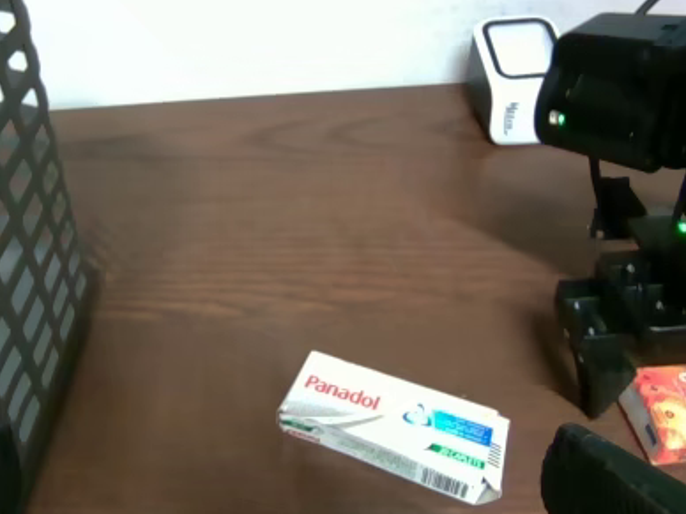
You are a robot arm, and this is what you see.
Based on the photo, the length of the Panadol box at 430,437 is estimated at 12.7 centimetres.
